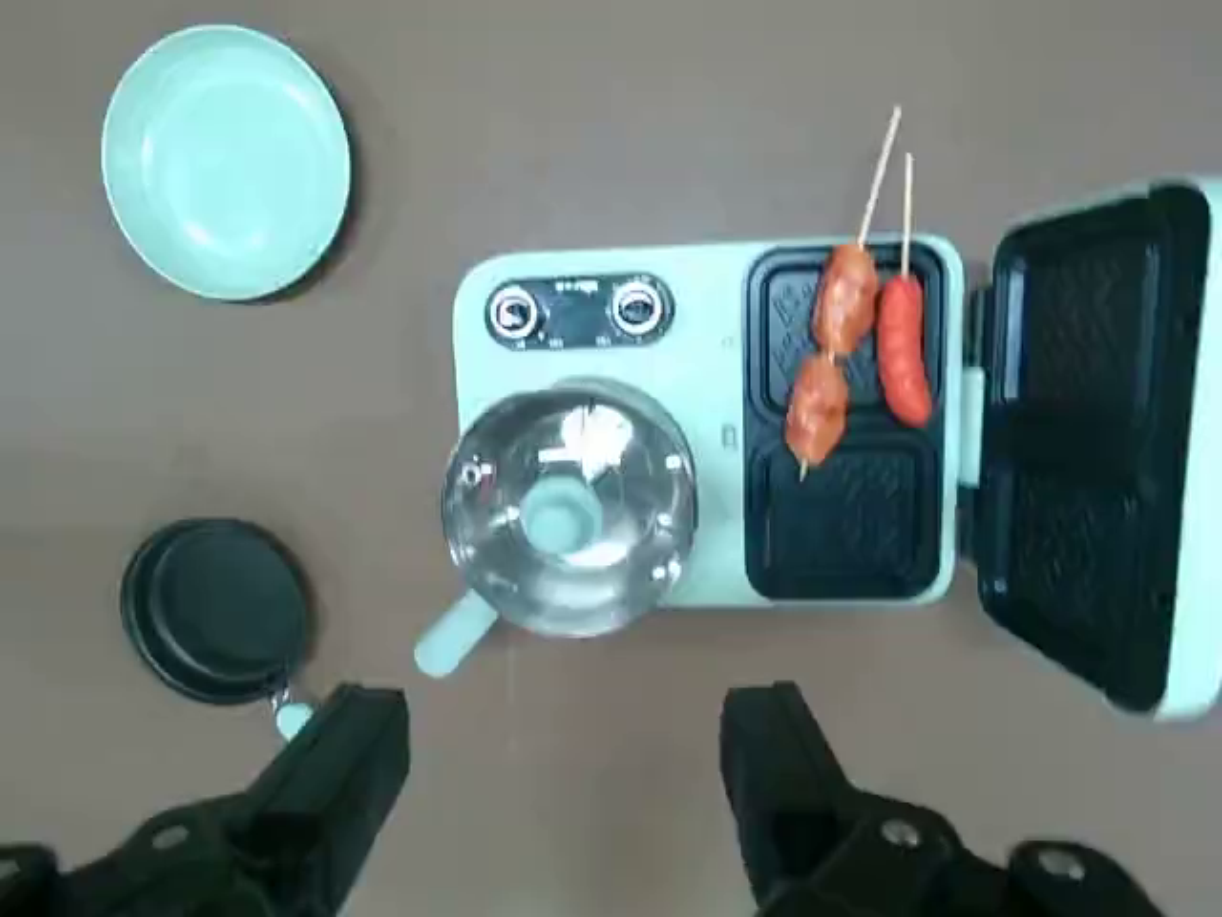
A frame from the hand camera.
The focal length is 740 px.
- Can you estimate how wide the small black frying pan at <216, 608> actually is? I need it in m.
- 0.166 m
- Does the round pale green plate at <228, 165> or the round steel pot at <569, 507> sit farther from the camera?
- the round pale green plate
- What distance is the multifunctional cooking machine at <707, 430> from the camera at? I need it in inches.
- 20.6 in
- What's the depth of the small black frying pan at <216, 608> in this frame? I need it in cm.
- 62.7 cm
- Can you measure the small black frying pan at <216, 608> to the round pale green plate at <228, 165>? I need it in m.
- 0.363 m
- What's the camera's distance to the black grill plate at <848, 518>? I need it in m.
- 0.522 m
